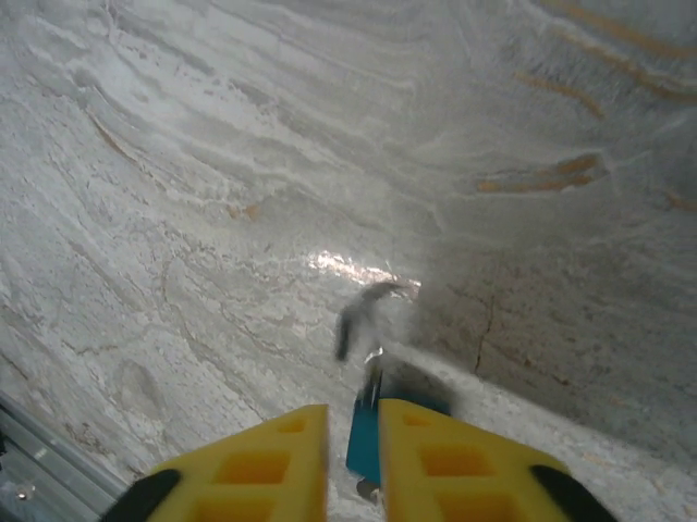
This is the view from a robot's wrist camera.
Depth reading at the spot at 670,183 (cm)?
Maybe 7.6 cm.
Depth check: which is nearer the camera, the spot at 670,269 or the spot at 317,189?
The spot at 670,269, by the look of it.
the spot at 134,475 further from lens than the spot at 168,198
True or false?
True
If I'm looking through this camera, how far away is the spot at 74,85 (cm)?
Approximately 14.6 cm.
